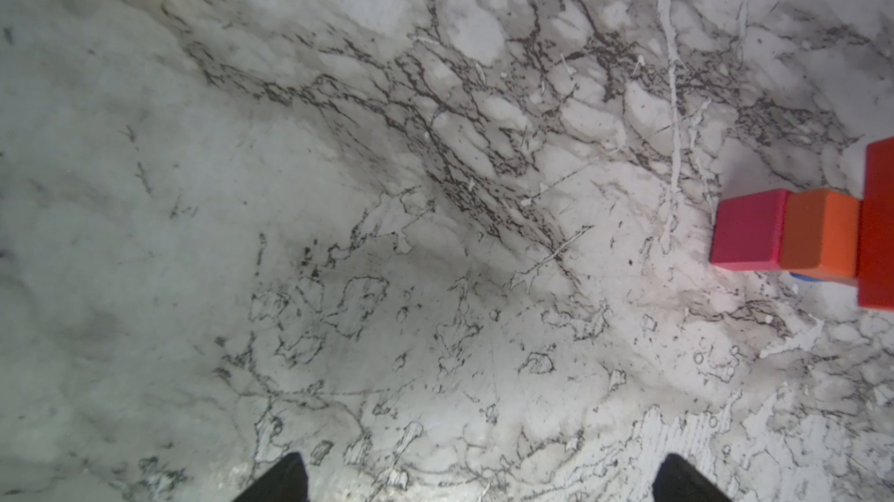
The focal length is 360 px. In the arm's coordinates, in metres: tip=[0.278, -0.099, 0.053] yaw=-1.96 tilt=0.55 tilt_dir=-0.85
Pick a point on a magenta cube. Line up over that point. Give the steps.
Magenta cube: pixel (749, 217)
Where the gripper would land: (443, 410)
Gap right in the picture: about 0.135 m
Gap up in the picture: about 0.074 m
Picture right, in the arm's axes = (cos(yaw), sin(yaw)) = (cos(-1.96), sin(-1.96)) = (-0.379, -0.925)
Picture up, in the arm's axes = (-sin(yaw), cos(yaw)) = (0.925, -0.379)
Move = gap right * picture right + gap up * picture up = 0.135 * (-0.379, -0.925) + 0.074 * (0.925, -0.379) = (0.017, -0.153) m
Target = tip + move = (0.278, -0.099) + (0.017, -0.153) = (0.295, -0.252) m
Distance to move = sqrt(0.017^2 + (-0.153)^2) = 0.154 m
Lined up already (within 0.02 m)? 0.154 >= 0.02, so no
